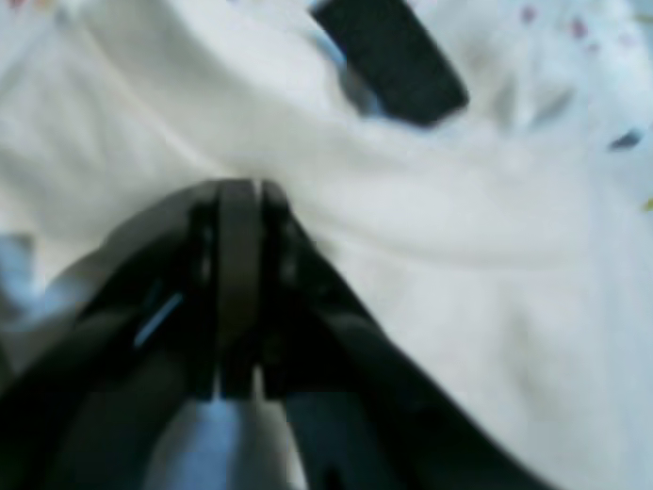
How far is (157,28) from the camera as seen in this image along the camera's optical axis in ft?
0.475

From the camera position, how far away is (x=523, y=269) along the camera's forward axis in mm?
180

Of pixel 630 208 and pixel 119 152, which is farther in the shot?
pixel 630 208

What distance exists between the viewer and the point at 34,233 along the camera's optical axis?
124mm

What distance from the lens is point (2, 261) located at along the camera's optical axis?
0.388 ft

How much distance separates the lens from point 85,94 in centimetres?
13.5

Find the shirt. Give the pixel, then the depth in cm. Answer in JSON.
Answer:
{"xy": [472, 269], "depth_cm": 17.3}

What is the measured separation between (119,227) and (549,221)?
0.469 feet

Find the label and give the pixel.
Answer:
[390,46]

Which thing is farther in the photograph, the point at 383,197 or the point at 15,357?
the point at 383,197

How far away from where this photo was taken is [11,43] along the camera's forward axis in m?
0.137

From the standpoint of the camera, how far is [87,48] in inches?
5.50

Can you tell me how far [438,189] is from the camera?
176 millimetres

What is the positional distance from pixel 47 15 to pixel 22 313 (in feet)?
0.301

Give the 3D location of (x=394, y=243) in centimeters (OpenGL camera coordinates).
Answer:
(2.0, 0.0, -16.5)

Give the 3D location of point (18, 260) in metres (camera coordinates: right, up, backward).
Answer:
(-0.079, -0.004, -0.120)

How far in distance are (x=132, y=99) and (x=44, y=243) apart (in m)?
0.049
